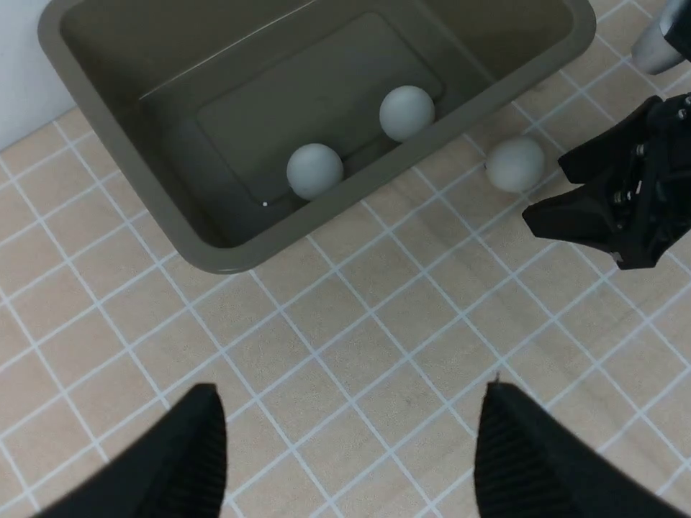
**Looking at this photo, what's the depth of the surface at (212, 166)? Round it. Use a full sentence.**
The camera sees the surface at (212, 166) at a depth of 48 cm.

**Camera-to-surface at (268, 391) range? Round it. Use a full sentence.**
From where the picture was taken, the surface at (268, 391) is about 42 cm away.

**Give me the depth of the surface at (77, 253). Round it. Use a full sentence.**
The scene depth at the surface at (77, 253) is 46 cm.

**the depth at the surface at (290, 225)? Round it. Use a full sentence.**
Relative to the camera, the surface at (290, 225) sits at a depth of 37 cm.

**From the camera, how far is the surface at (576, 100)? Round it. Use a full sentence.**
In camera coordinates, the surface at (576, 100) has a depth of 51 cm.

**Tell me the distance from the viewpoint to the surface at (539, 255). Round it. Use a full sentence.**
Measured from the camera, the surface at (539, 255) is 46 cm away.

